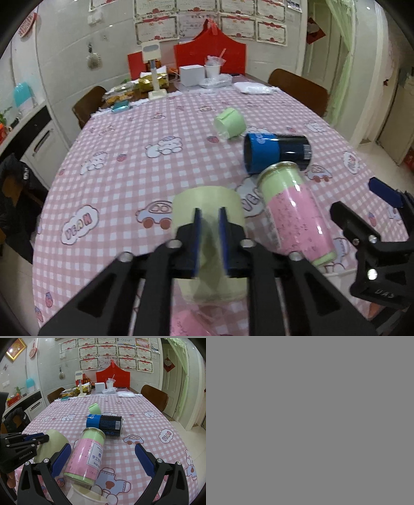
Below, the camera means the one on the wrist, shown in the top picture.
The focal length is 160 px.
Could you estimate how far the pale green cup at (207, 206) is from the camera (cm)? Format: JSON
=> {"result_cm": 12.1}
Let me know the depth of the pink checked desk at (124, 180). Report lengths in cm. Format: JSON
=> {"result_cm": 26.0}
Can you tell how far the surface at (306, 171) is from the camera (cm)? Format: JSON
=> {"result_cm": 26.7}
